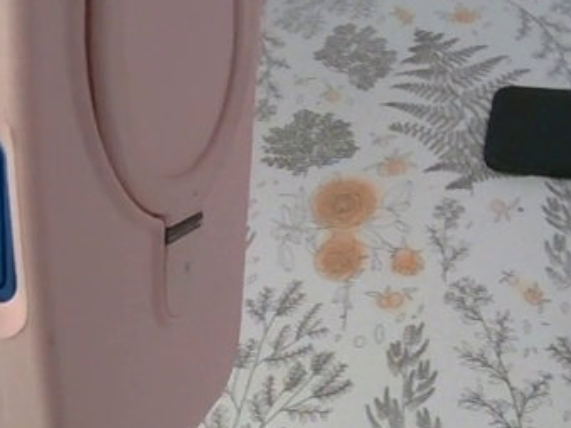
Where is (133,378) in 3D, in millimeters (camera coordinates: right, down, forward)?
(-23, 25, 108)

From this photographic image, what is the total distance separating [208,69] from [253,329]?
285mm

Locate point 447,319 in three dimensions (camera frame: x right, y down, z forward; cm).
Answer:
(8.6, 5.6, 38.3)

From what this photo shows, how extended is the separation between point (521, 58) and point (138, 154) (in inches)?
17.71

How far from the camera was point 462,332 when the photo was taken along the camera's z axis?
37.7 centimetres

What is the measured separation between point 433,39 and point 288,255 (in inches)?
8.24

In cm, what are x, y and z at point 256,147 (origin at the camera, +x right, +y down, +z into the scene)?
(-1.9, -4.4, 48.6)

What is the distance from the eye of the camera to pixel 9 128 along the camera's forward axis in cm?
7.9

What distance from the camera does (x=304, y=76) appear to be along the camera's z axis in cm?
52.3

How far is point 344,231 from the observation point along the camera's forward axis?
1.411ft

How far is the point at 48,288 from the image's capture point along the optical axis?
85mm

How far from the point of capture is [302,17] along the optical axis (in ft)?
1.858

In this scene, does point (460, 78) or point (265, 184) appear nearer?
point (265, 184)

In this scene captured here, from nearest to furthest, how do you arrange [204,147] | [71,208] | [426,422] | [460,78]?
1. [71,208]
2. [204,147]
3. [426,422]
4. [460,78]

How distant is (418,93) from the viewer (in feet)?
1.625

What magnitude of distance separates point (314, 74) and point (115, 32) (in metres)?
0.438

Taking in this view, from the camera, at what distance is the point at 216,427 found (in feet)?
1.194

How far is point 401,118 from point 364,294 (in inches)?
5.45

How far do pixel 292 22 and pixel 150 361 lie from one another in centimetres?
48.1

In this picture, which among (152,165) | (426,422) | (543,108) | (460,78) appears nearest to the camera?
(152,165)

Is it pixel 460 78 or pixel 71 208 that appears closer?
pixel 71 208

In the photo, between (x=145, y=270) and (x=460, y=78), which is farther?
(x=460, y=78)

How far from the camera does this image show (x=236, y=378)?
0.380 metres
